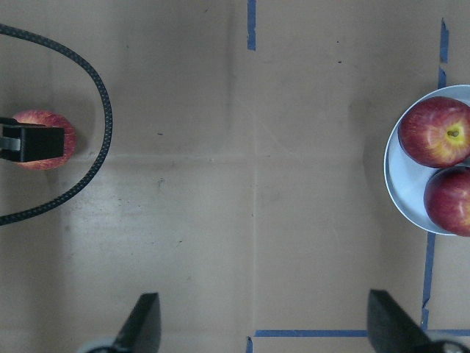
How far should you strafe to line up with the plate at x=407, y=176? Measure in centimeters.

19.9 cm to the right

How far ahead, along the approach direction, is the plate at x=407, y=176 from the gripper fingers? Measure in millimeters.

272 mm

